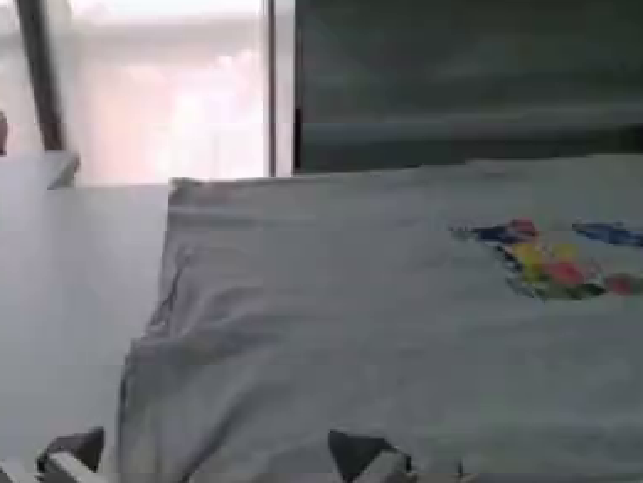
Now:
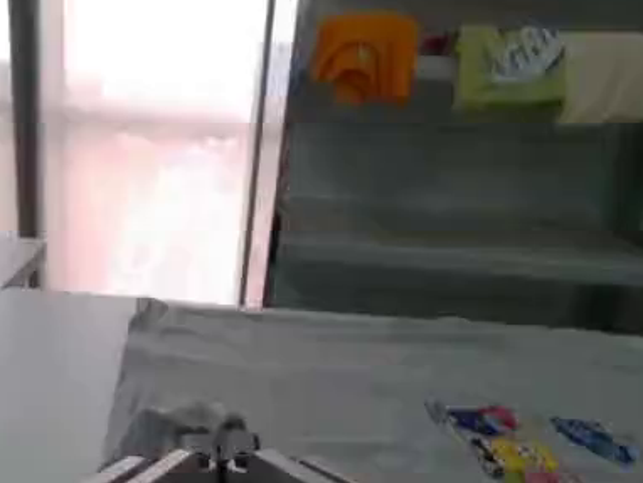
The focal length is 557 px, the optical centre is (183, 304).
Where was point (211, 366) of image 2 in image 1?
[248, 223]
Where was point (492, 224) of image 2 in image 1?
[521, 84]
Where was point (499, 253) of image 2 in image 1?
[528, 109]
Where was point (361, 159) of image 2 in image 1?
[378, 36]
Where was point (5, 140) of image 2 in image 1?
[20, 74]
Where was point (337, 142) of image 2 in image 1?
[352, 21]
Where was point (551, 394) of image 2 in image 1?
[572, 207]
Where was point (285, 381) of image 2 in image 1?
[317, 226]
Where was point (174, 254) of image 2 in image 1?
[200, 166]
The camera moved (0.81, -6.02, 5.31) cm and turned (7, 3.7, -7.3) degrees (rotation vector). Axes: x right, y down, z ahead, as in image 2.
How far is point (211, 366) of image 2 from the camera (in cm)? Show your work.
In image 1: (248, 223)
Lens distortion: small
Corrected for the turn = (248, 223) rotated by (-7, -3.7, 7.3) degrees = (217, 298)
Parallax in y = 298 - 366 = -68 px
Pixels from centre = 298 - 304 = -6 px
Depth = (focal length * move down - pixels from centre * move ahead) / parallax = (557 * (-6.02) - (-6) * 5.31) / (-68) = (-3353.14 - (-31.86)) / (-68) = -3321.28 / (-68) = 48.8 cm
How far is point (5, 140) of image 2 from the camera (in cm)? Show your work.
In image 1: (20, 74)
Lens distortion: small
Corrected for the turn = (20, 74) rotated by (-7, -3.7, 7.3) degrees = (14, 126)
Parallax in y = 126 - 140 = -14 px
Pixels from centre = 126 - 304 = -178 px
Depth = (focal length * move down - pixels from centre * move ahead) / parallax = (557 * (-6.02) - (-178) * 5.31) / (-14) = (-3353.14 - (-945.18)) / (-14) = -2407.96 / (-14) = 172.0 cm
